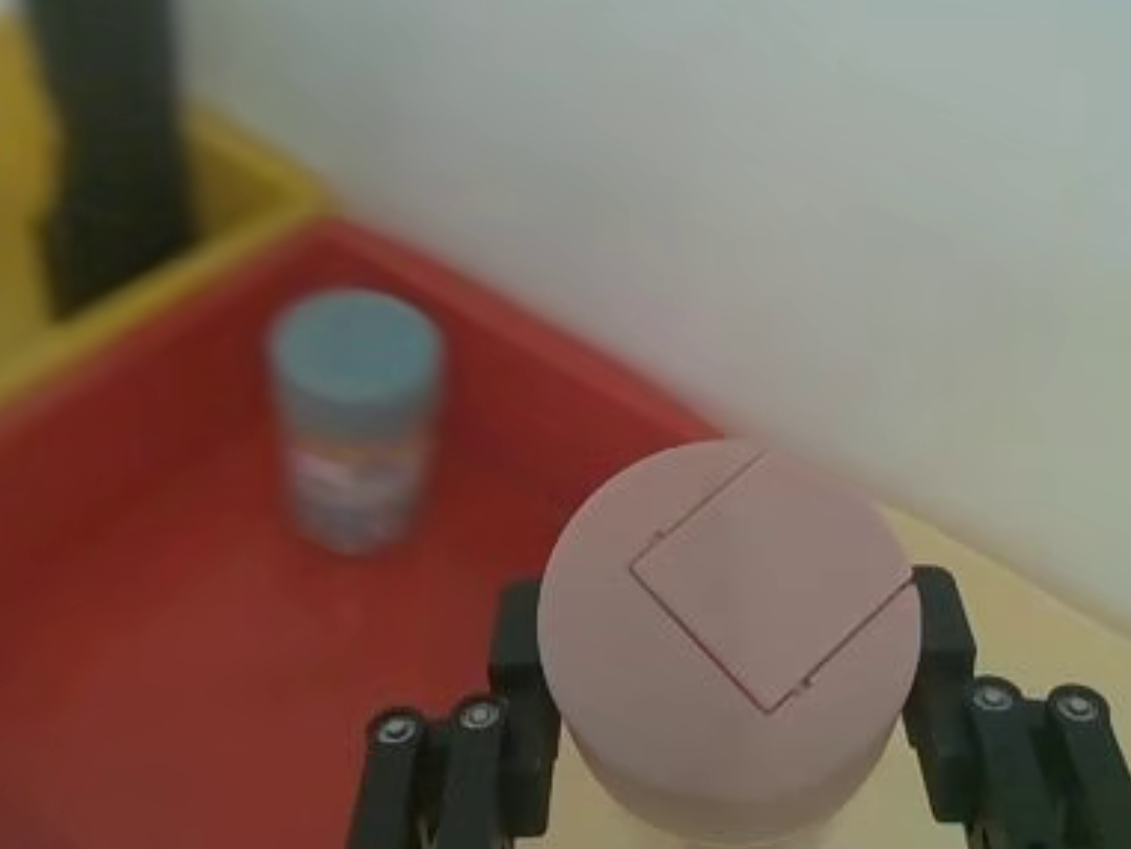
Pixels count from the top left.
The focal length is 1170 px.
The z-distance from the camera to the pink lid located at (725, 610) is sixteen centimetres.
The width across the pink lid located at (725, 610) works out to five centimetres.
